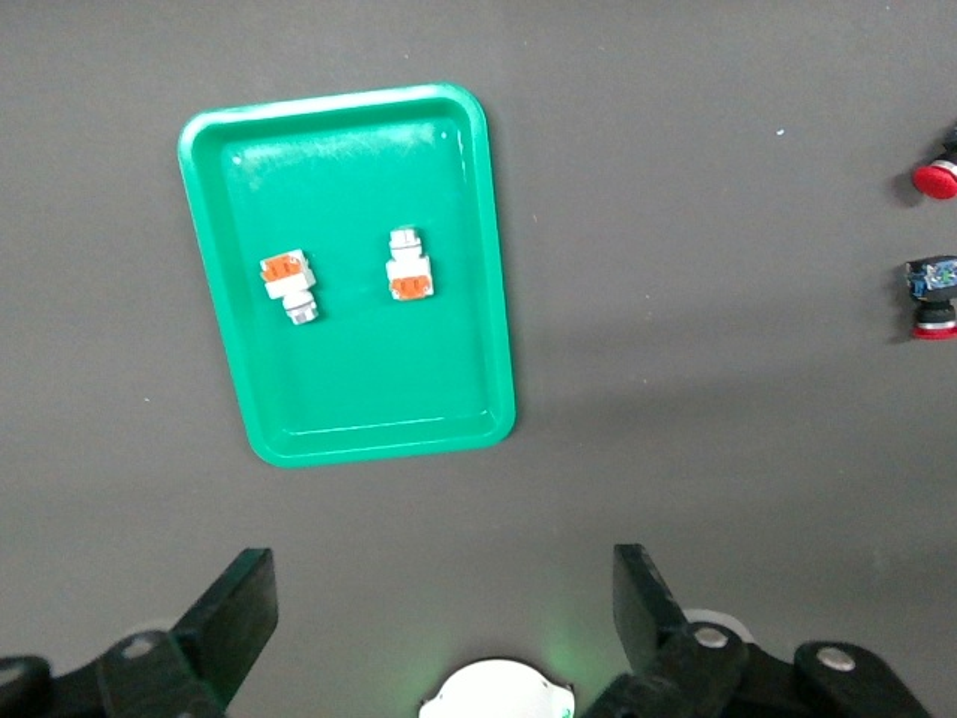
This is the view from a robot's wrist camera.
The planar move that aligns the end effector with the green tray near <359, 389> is 11.4 cm left and 0.1 cm up.
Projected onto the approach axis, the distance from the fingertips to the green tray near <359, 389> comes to 41.8 cm.
